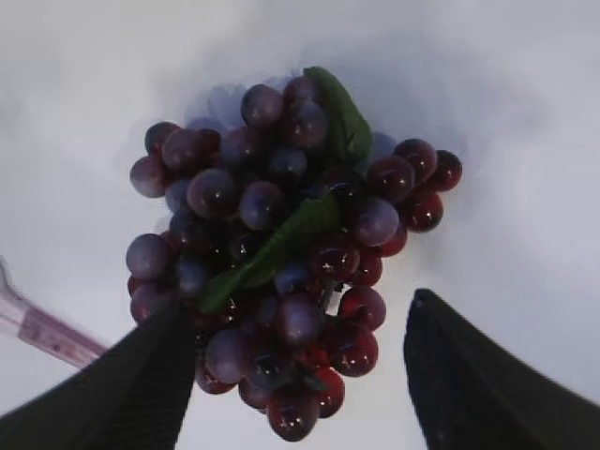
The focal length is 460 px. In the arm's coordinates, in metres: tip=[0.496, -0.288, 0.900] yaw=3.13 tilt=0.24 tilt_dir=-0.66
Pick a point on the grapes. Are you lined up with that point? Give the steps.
Grapes: at (282, 244)
Going straight down, the gripper lands at: (317, 249)
Error right in the picture ≈ -0.012 m
Error up in the picture ≈ 0.002 m
Picture right, in the arm's axes = (cos(yaw), sin(yaw)) = (cos(3.13), sin(3.13)) = (-1.000, 0.012)
Picture up, in the arm's axes = (-sin(yaw), cos(yaw)) = (-0.012, -1.000)
Move = error right * picture right + error up * picture up = -0.012 * (-1.000, 0.012) + 0.002 * (-0.012, -1.000) = (0.012, -0.002) m
Target = tip + move = (0.496, -0.288) + (0.012, -0.002) = (0.508, -0.290) m
Length of the move = sqrt(0.012^2 + (-0.002)^2) = 0.012 m
Lined up (within 0.02 m)? 0.012 < 0.02, so yes
